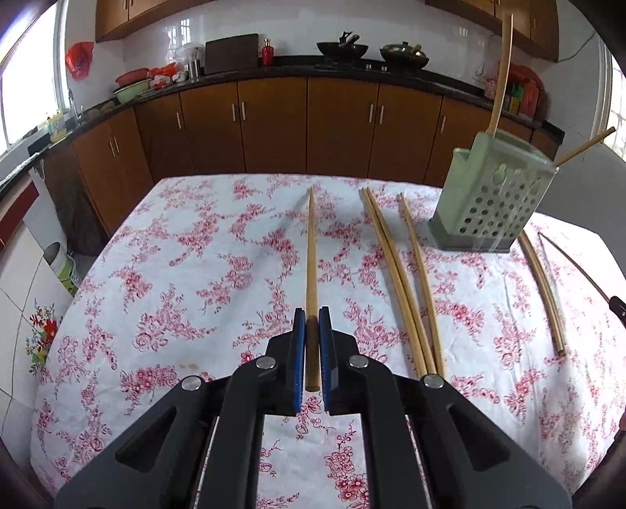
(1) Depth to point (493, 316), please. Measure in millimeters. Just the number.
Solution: 189
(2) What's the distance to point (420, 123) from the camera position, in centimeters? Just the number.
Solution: 113.3
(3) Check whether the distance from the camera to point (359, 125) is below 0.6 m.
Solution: No
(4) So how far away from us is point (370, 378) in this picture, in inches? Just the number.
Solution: 2.6
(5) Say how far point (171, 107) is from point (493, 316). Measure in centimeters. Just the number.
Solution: 166.9
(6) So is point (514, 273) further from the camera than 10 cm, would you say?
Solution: Yes
